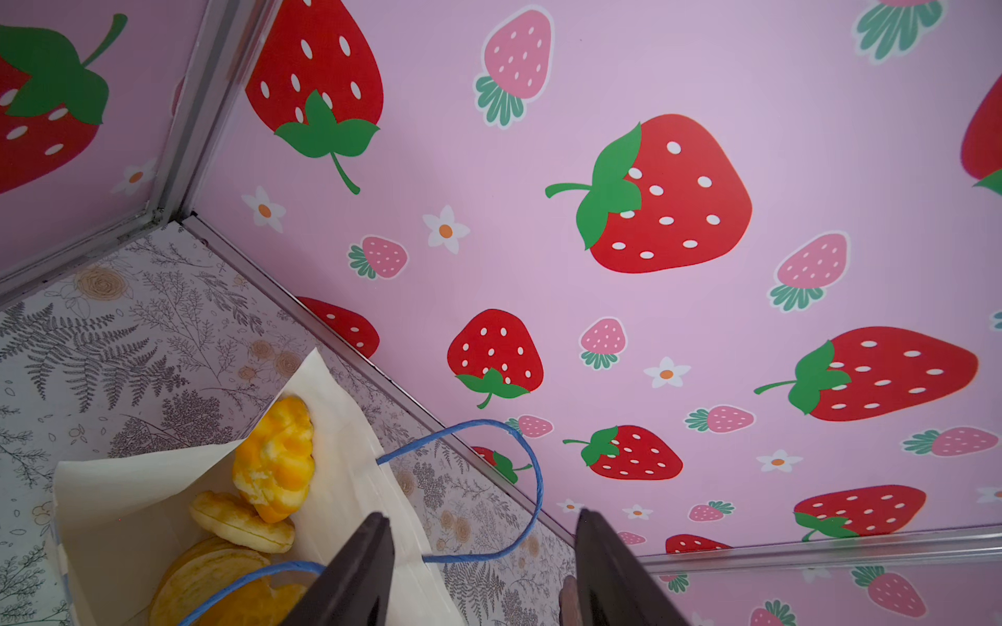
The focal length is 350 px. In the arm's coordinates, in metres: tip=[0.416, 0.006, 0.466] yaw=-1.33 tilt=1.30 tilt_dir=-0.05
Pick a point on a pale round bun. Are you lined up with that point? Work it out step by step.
Pale round bun: at (221, 512)
Where the gripper would land, going straight down: (157, 607)
Gap right in the picture ≈ 0.008 m
Gap up in the picture ≈ 0.067 m
Picture right, in the arm's axes = (cos(yaw), sin(yaw)) = (cos(-1.33), sin(-1.33)) = (0.238, -0.971)
Picture up, in the arm's axes = (-sin(yaw), cos(yaw)) = (0.971, 0.238)
Move = gap right · picture right + gap up · picture up = 0.008 · (0.238, -0.971) + 0.067 · (0.971, 0.238) = (0.067, 0.008) m
New position = tip + move = (0.416, 0.006) + (0.067, 0.008) = (0.483, 0.014) m
Length of the move = √(0.067² + 0.008²) = 0.067 m
Lined up (within 0.02 m)? 0.067 ≥ 0.02, so no
